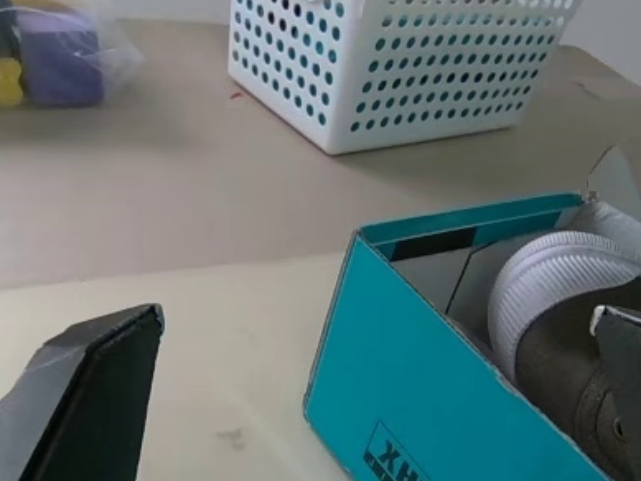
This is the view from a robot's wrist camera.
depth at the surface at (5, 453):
63 millimeters
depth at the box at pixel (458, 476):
179 millimeters
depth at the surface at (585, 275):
214 millimeters
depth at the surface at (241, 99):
489 millimeters
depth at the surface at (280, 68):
448 millimeters
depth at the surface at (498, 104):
505 millimeters
